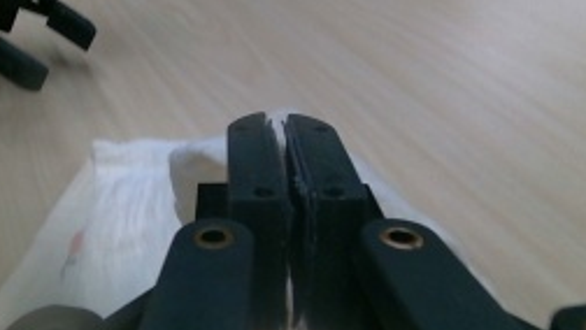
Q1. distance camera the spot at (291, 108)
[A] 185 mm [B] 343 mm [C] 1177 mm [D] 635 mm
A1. [B]

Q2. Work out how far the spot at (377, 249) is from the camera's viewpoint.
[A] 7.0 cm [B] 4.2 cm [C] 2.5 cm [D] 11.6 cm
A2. [A]

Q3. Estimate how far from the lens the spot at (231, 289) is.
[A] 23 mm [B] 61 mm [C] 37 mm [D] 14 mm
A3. [B]

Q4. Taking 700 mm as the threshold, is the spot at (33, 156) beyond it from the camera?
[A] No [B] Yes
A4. [A]

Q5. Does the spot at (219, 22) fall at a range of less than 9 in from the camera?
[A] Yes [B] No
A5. [B]

